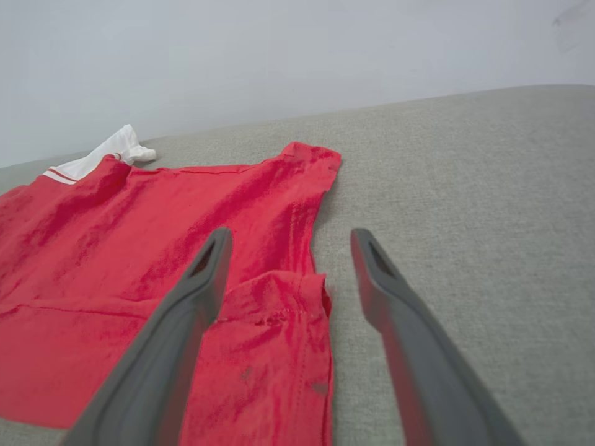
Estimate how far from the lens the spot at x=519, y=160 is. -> Around 0.243 metres
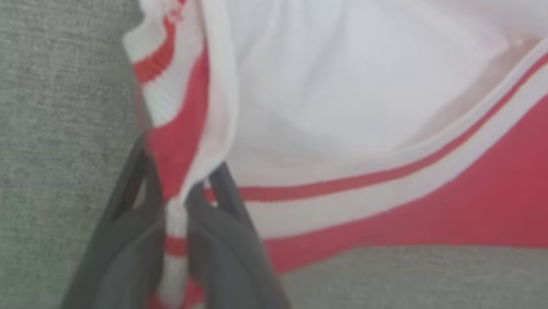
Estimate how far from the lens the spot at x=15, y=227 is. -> Around 0.117 metres
